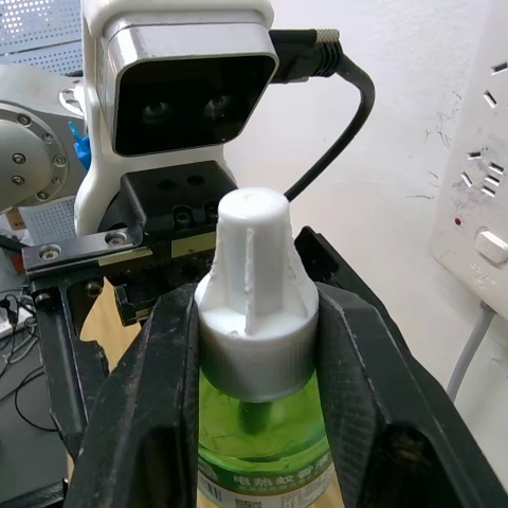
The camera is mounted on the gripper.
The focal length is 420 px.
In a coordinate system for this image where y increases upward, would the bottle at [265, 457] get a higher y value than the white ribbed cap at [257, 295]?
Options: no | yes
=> no
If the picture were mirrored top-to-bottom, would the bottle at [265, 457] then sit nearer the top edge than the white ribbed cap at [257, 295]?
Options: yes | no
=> yes
